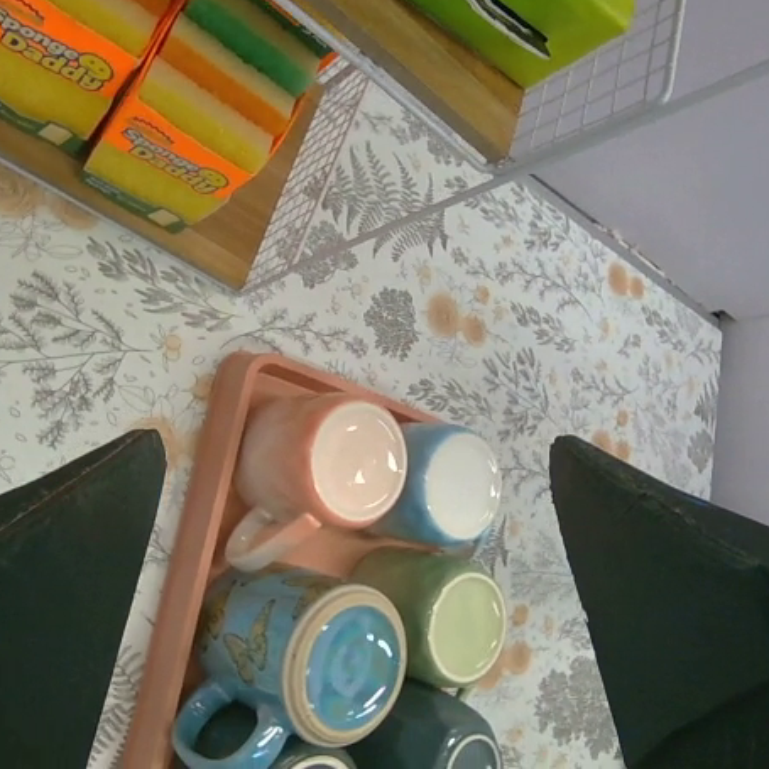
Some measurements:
Relative to the point where the closed fingertips meet, find the position of the mug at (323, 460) along the camera axes x right, y down, z forward. Give the answer in cm.
=> -2.0, 3.5, 23.5
